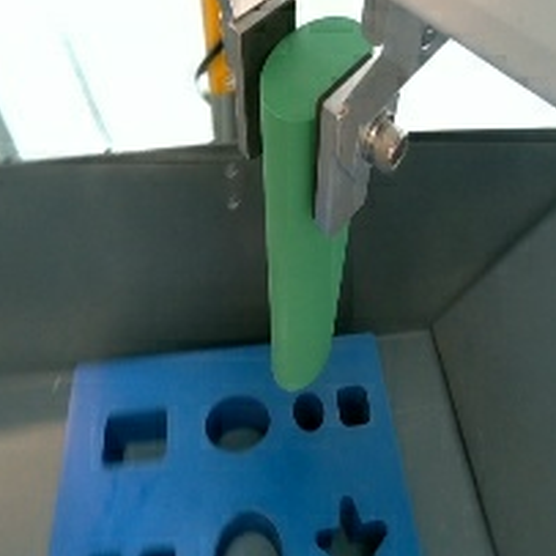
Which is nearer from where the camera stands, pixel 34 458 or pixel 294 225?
pixel 294 225

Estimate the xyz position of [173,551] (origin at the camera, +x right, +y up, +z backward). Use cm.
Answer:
(-6.5, -12.9, -27.2)

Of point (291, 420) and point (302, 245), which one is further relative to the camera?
point (291, 420)

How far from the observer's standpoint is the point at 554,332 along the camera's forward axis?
319mm

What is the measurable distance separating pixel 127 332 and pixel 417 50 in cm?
31.2

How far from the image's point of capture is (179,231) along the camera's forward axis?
0.320m

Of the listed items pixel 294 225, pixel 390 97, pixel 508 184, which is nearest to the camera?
pixel 390 97

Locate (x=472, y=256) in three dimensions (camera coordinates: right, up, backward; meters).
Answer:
(0.166, 0.014, -0.363)

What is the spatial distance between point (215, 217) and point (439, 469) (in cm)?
23.2

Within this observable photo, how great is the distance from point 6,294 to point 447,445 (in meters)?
0.360

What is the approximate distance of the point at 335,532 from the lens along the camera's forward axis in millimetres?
280

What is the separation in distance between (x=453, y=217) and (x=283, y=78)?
256 millimetres

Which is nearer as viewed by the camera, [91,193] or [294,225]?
[294,225]

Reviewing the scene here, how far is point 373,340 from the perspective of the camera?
33.7cm

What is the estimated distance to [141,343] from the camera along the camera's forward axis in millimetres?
366

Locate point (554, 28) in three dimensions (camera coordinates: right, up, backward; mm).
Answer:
(40, 27, -60)

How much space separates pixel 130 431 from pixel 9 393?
12.1 centimetres

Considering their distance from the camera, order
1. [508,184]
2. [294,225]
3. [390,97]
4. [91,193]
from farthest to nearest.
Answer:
[508,184] → [91,193] → [294,225] → [390,97]

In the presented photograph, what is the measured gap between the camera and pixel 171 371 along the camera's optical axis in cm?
32.1

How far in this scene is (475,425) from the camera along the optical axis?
34.6 centimetres

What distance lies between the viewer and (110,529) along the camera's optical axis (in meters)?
0.273

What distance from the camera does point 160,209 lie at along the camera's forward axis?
31.0cm

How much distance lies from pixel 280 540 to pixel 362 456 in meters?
0.069
